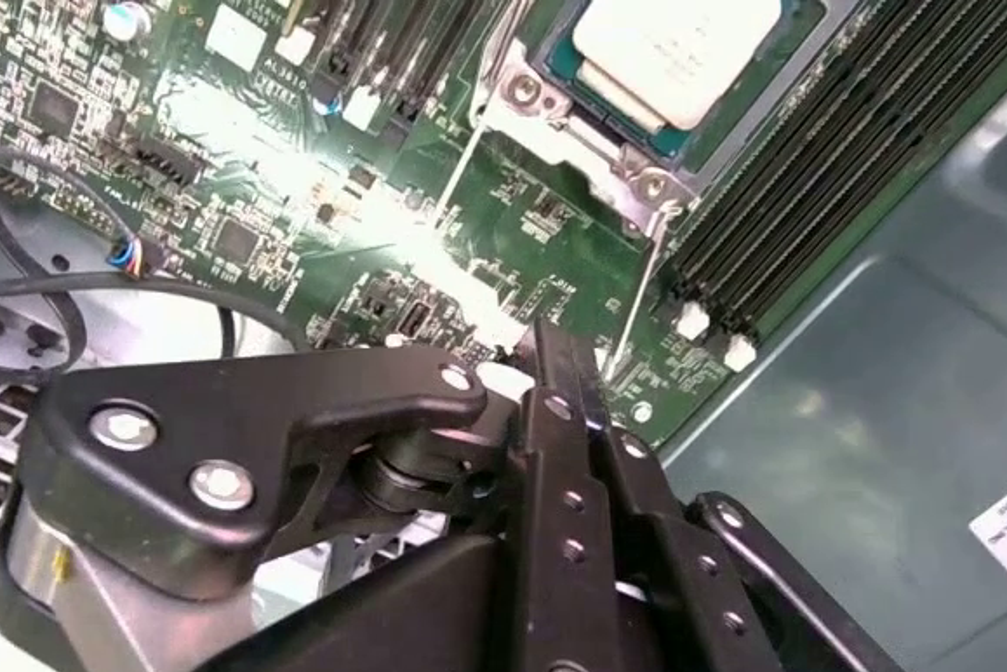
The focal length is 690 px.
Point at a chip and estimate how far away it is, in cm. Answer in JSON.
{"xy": [54, 108], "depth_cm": 19.3}
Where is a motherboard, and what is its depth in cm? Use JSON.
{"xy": [440, 173], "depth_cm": 20.4}
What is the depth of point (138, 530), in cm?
6.6
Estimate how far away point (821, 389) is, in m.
0.204
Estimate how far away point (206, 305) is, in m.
0.240
